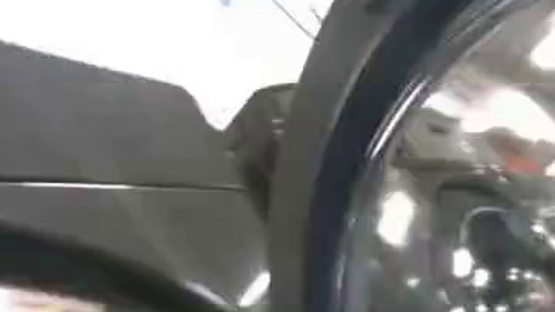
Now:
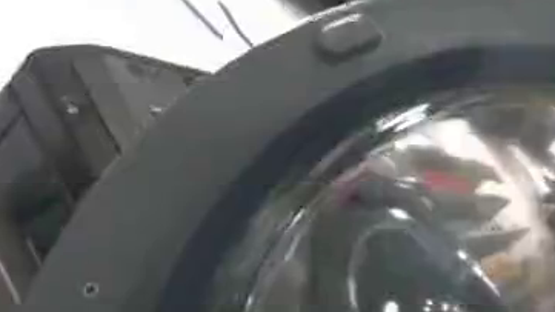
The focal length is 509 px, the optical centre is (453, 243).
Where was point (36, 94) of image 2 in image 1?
[252, 123]
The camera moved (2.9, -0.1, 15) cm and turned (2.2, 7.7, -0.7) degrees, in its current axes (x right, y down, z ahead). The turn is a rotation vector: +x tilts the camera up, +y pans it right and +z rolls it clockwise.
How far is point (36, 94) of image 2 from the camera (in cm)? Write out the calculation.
Same point in image 1: (252, 123)
Lens distortion: small
Corrected for the turn = (252, 123) rotated by (-2.2, -7.7, 0.7) degrees = (172, 133)
Parallax in x = 172 - 36 = 136 px
Pixels from centre = 172 - 453 = -281 px
Depth = (focal length * move right - pixels from centre * move ahead) / parallax = (509 * 2.9 - (-281) * 15) / 136 = (1476.1 - (-4215)) / 136 = 5691.1 / 136 = 41.8 cm
